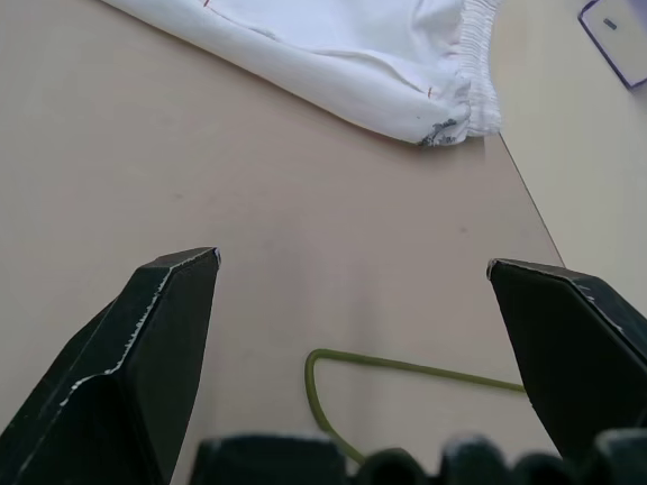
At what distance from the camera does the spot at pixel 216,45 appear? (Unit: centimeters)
23.3 cm
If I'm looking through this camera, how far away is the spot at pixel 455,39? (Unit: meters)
0.325 m
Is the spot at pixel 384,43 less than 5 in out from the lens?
no
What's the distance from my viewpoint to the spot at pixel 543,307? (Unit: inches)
3.2 in
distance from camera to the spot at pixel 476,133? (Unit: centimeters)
29.9 cm
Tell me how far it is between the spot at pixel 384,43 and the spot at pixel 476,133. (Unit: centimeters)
8.5 cm
